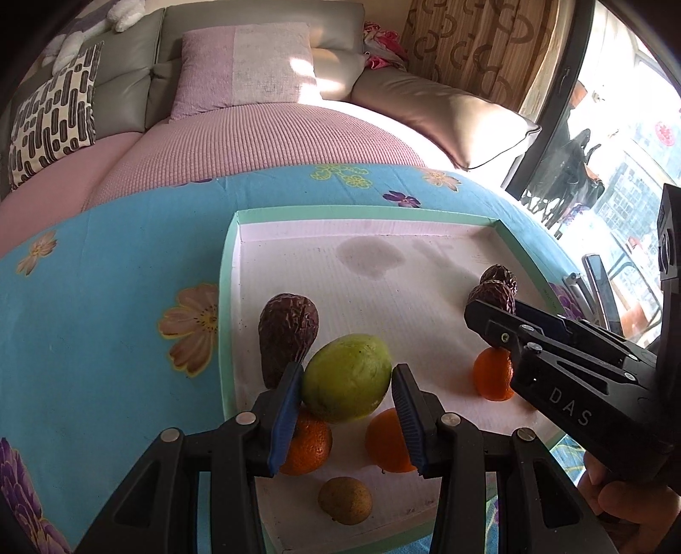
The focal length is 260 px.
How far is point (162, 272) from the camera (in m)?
0.176
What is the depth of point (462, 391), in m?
0.160
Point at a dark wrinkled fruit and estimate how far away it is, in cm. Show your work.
Location: (289, 320)
Edges: (259, 341), (313, 341)
Span in pixels = 313 − 259 = 54 px
Real span ≈ 3.0 cm
Depth = focal length × real span / span in pixels = 260 × 3.0 / 54 = 14.4 cm
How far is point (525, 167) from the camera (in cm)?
76.9
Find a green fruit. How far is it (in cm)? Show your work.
Location: (346, 379)
Edges: (302, 378), (390, 378)
Span in pixels = 390 − 302 = 88 px
Real span ≈ 3.7 cm
Depth = focal length × real span / span in pixels = 260 × 3.7 / 88 = 10.9 cm
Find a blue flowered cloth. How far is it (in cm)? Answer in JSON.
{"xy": [138, 324], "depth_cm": 14.6}
